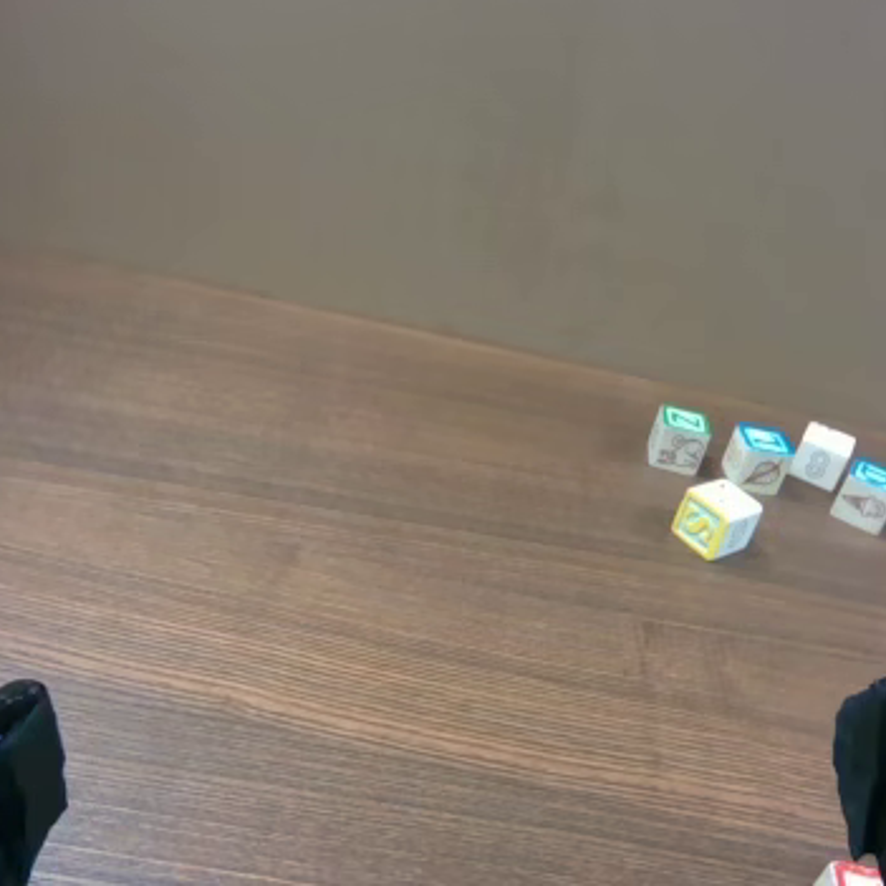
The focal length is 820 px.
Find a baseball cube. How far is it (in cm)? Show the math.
Location: (677, 445)
Edges: (671, 471), (688, 410)
Size in pixels = sqrt((688 - 671)^2 + (471 - 410)^2) = 63 px
True size ≈ 3.9 cm
Depth = focal length * true size / size in pixels = 820 * 3.9 / 63 = 50.8 cm
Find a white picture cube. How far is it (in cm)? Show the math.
Location: (756, 460)
Edges: (727, 445), (785, 470)
Size in pixels = sqrt((785 - 727)^2 + (470 - 445)^2) = 63 px
True size ≈ 3.7 cm
Depth = focal length * true size / size in pixels = 820 * 3.7 / 63 = 48.2 cm
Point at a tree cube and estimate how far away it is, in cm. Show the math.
Location: (718, 518)
Edges: (694, 551), (739, 487)
Size in pixels = sqrt((739 - 694)^2 + (551 - 487)^2) = 78 px
True size ≈ 4.2 cm
Depth = focal length * true size / size in pixels = 820 * 4.2 / 78 = 44.2 cm
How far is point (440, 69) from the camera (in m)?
0.54
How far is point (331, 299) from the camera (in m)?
0.62
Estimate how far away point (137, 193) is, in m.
0.59
